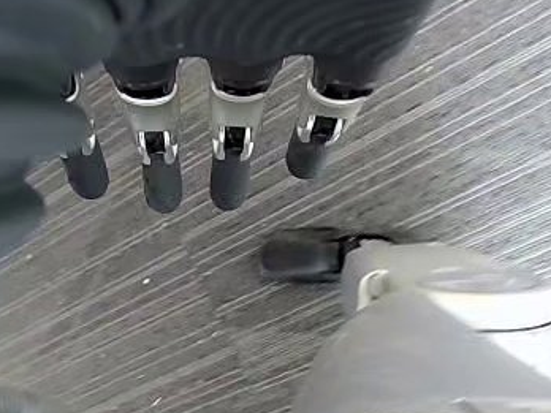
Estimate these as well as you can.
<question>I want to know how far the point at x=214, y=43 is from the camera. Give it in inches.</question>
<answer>3.8 in</answer>
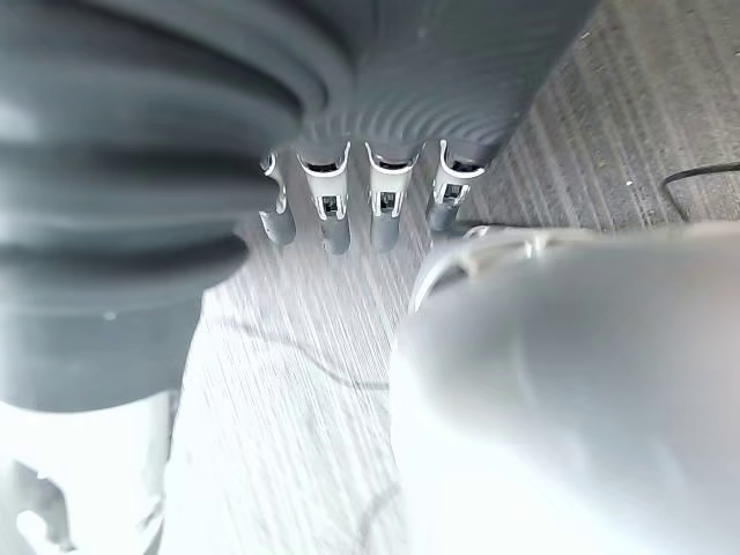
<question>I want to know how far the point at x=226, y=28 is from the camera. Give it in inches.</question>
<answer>1.6 in</answer>
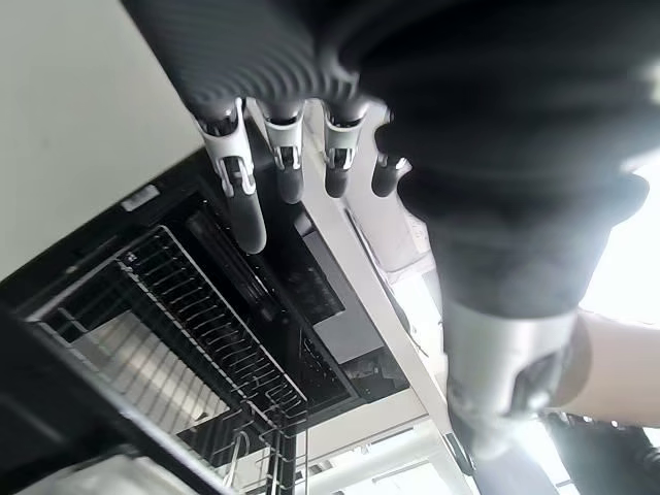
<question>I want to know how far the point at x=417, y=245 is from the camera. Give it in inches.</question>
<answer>43.8 in</answer>
